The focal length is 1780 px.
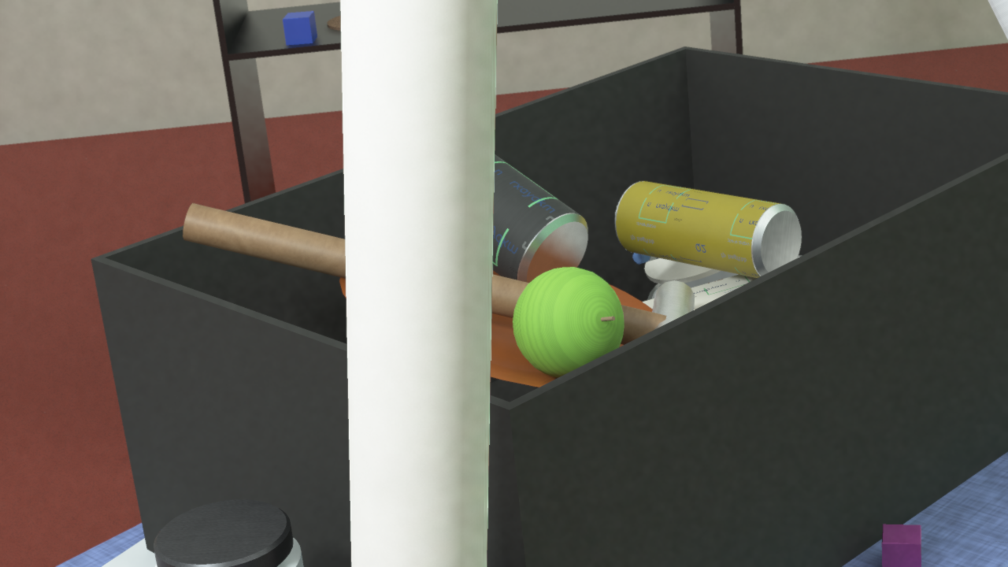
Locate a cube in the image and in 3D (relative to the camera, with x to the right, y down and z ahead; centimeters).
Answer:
(901, 546), at (25.0, 16.5, 112.0)

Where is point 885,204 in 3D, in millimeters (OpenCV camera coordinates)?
(308, -64, 1437)

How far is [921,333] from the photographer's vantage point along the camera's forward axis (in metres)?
1.156

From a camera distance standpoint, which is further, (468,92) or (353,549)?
(353,549)

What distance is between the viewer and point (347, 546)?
1056 mm

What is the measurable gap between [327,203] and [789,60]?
11.277ft

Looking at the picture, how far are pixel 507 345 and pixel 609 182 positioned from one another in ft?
1.312

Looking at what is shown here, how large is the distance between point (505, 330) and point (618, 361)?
0.220 metres

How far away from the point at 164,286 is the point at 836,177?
0.605 m

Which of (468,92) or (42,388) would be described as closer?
(468,92)

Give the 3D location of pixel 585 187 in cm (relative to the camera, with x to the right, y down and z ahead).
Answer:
(6.8, -8.0, 148.7)

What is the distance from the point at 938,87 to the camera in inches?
53.70

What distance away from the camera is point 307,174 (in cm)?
410.7

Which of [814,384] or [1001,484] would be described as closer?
[814,384]

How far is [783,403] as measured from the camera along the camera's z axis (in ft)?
3.491

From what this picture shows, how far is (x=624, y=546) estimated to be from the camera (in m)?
0.986

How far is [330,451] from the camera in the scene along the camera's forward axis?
1036 millimetres

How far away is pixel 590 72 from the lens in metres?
4.581
